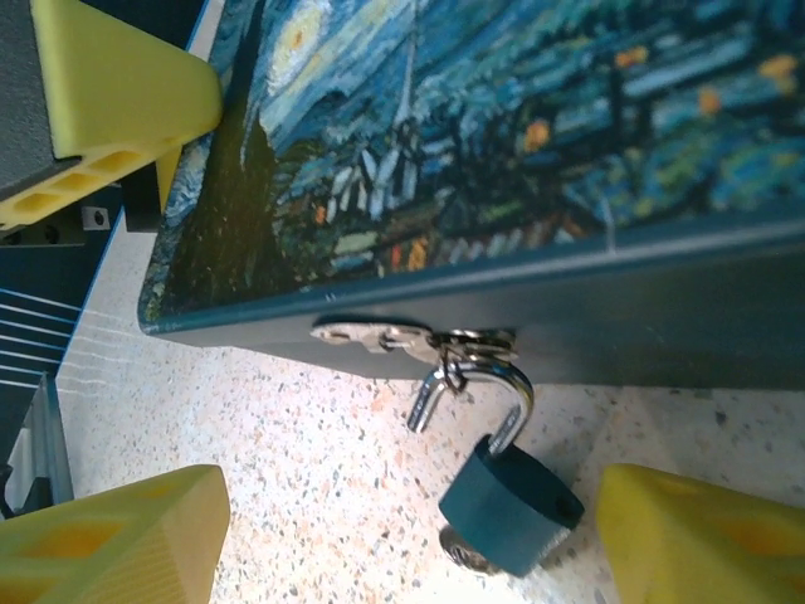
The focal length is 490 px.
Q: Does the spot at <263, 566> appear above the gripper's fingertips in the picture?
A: No.
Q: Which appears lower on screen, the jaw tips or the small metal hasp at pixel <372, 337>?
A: The jaw tips are lower in the image.
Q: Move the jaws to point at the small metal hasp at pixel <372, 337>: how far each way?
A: That's 0.2 inches to the left and 1.3 inches up.
